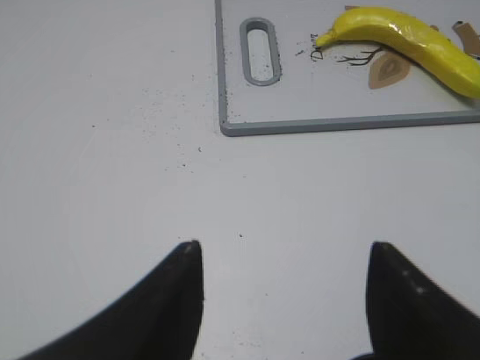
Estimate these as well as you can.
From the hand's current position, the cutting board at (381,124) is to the right.
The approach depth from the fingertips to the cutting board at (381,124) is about 313 millimeters.
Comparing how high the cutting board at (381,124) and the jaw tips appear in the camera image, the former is higher.
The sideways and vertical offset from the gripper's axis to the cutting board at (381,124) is 99 millimeters right and 44 millimeters down.
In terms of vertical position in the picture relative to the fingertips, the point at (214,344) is further down.
